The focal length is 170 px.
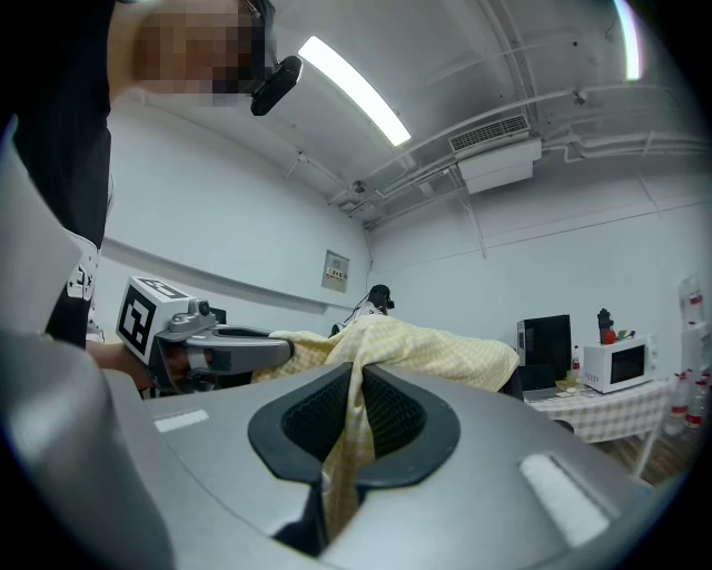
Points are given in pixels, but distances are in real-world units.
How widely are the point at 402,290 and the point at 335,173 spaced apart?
2054mm

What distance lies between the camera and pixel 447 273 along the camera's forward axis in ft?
6.738

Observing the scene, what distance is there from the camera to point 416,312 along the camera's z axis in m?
2.245

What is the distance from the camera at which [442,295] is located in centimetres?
204.7

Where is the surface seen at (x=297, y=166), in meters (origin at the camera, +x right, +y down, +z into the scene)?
(-0.856, -1.682, 2.051)

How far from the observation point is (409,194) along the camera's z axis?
265.8 cm

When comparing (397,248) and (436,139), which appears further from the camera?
(397,248)

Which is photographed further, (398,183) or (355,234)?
(355,234)

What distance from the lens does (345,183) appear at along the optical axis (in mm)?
2213

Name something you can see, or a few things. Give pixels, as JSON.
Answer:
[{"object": "microwave", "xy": [615, 365]}, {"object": "checked worktop", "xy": [603, 410]}]

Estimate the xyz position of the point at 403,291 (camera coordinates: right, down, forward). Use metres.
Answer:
(0.685, 0.107, 2.470)

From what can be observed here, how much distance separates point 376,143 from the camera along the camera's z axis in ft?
5.813

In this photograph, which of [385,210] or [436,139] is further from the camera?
[385,210]

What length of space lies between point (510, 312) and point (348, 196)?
2.733 meters

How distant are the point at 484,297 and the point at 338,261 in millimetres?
2050

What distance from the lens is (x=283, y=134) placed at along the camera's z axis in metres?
1.556

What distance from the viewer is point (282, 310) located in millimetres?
1954

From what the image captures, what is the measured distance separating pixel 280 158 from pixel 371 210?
64.38 inches
